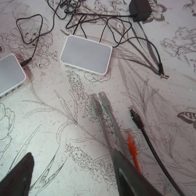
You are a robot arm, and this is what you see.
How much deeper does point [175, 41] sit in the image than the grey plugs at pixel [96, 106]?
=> ~3.3 in
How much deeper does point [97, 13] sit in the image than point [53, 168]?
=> ~3.8 in
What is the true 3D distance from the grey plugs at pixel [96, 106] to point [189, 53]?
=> ~10.2 in
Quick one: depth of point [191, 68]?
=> ~12.1 in
